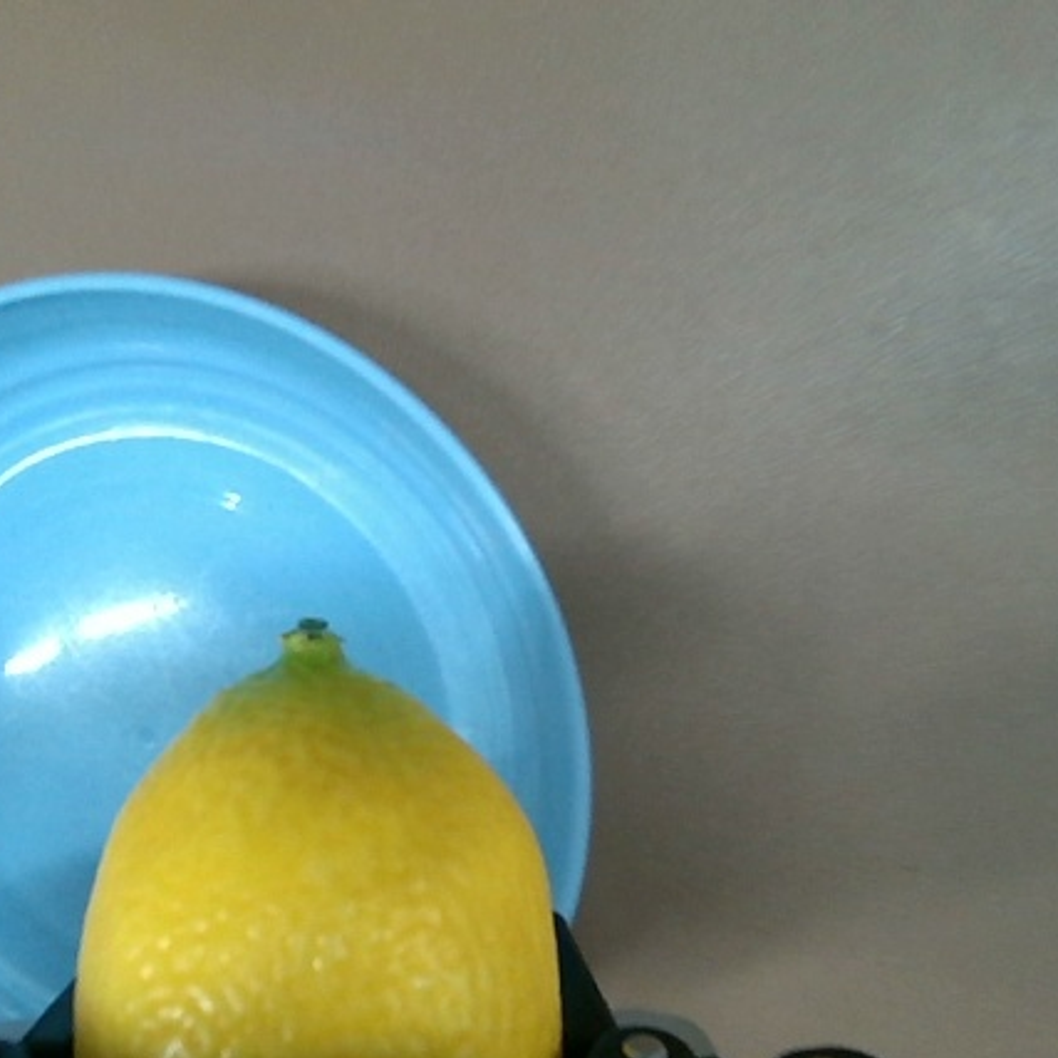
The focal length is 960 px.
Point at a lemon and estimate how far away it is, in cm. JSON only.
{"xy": [320, 989], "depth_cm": 9.6}
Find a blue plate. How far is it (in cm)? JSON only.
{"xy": [58, 514], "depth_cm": 21.7}
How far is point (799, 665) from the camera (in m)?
0.19
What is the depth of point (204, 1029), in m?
0.10
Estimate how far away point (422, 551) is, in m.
0.20
